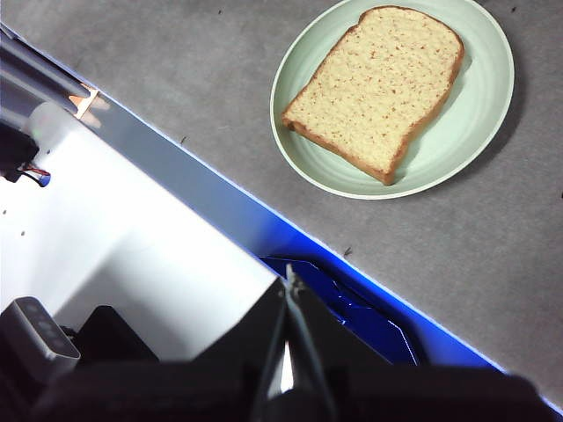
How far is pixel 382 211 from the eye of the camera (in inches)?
13.05

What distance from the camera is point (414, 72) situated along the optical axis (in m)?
0.329

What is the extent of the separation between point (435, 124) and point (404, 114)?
3.0 cm

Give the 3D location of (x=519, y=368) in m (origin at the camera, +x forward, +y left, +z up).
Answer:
(0.270, -0.156, -0.108)

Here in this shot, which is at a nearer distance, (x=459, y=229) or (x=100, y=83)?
(x=459, y=229)

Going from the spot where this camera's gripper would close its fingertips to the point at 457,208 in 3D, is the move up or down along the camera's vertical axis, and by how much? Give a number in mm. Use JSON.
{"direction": "up", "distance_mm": 27}

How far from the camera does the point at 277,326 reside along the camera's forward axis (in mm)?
98

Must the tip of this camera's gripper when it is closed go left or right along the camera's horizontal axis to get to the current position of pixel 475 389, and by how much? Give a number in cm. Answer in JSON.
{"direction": "right", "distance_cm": 2.6}

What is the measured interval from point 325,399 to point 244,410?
2.0cm

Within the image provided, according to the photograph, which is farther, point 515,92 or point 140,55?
point 140,55

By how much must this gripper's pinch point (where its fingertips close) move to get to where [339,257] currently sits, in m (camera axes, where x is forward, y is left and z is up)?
(0.201, -0.044, -0.014)

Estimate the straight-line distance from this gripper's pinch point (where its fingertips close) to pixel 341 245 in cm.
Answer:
20.8

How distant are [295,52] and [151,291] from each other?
10.65 inches

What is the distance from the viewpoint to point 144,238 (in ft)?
1.330

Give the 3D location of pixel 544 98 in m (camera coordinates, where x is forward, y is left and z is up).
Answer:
(0.308, -0.198, 0.087)

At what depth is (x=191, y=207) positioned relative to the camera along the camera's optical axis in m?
0.401

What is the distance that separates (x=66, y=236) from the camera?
44.4 centimetres

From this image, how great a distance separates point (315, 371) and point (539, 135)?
0.986 ft

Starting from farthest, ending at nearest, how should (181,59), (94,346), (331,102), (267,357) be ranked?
(181,59)
(94,346)
(331,102)
(267,357)

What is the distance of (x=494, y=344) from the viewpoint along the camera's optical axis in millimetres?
278

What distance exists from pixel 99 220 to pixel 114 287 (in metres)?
0.078

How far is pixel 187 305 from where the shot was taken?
369 millimetres

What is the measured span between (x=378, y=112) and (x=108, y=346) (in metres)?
0.322

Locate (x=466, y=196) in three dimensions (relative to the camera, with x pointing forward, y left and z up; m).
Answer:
(0.310, -0.139, 0.010)

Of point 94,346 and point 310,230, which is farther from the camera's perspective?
point 94,346

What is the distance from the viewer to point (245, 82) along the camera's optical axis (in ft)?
1.360

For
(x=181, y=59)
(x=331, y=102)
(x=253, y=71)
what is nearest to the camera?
(x=331, y=102)
